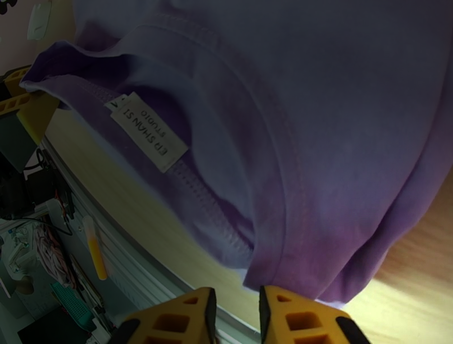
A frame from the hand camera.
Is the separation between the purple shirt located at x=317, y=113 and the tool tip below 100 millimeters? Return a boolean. True
